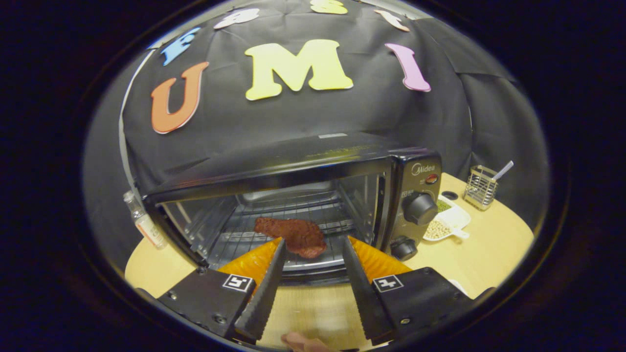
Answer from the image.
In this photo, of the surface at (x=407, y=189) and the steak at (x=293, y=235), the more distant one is the steak at (x=293, y=235).
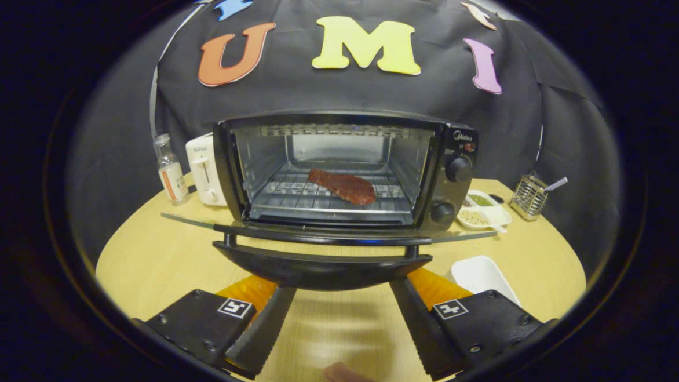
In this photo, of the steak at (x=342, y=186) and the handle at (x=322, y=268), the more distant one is the steak.
